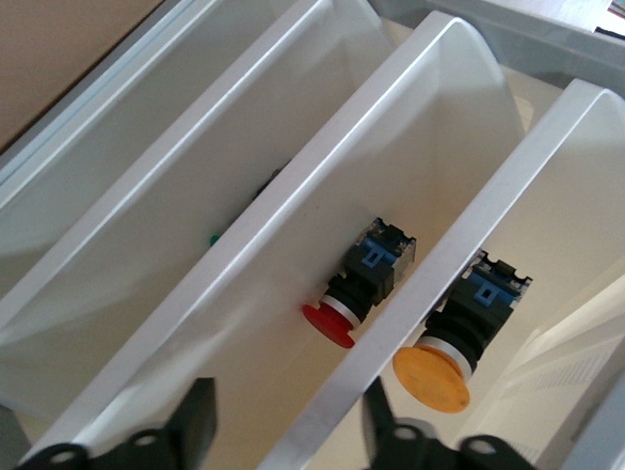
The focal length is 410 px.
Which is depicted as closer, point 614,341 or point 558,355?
point 614,341

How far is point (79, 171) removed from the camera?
0.754 feet

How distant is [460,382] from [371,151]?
0.11 metres

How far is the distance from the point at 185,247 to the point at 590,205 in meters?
0.22

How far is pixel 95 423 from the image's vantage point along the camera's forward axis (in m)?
0.14

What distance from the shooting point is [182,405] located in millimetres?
134

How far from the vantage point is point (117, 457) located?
0.361ft

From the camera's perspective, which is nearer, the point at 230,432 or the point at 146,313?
the point at 146,313

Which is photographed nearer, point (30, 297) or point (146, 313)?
point (30, 297)

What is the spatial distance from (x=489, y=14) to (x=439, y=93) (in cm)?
4.1

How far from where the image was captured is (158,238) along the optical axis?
0.21m

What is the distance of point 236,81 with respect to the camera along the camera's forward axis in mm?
192

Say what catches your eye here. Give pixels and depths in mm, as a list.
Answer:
- orange-capped button (446, 354): 184 mm
- drawer (398, 301): 142 mm

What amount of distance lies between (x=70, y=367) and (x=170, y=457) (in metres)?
0.14

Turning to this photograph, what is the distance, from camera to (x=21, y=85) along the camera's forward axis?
0.21m

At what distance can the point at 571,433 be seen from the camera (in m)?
0.12

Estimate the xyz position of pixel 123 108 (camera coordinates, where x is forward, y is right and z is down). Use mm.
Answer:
(229, -105, -70)

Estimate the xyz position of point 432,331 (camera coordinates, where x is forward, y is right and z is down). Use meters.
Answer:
(0.195, 0.057, 0.046)
